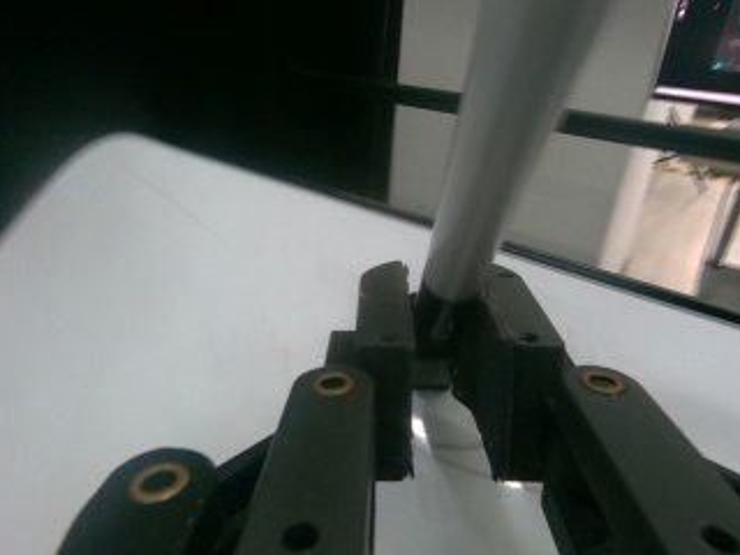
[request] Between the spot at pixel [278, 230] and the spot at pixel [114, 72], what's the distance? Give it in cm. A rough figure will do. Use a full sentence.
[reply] Measured in 3D, the distance from the spot at pixel [278, 230] to the spot at pixel [114, 72] is 99 cm.
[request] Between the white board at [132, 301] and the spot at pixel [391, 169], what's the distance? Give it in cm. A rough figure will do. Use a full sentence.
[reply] Measured in 3D, the distance from the white board at [132, 301] to the spot at pixel [391, 169] is 174 cm.
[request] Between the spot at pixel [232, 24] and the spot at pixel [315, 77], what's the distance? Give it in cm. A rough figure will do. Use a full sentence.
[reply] Measured in 3D, the distance from the spot at pixel [232, 24] to the spot at pixel [315, 77] is 22 cm.
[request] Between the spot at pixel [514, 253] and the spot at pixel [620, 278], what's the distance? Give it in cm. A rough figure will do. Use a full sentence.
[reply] Measured in 3D, the distance from the spot at pixel [514, 253] to the spot at pixel [620, 278] is 3 cm.
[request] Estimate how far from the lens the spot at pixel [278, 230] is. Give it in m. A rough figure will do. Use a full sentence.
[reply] The spot at pixel [278, 230] appears at a camera distance of 0.17 m.
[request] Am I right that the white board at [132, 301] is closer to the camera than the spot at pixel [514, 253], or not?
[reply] no
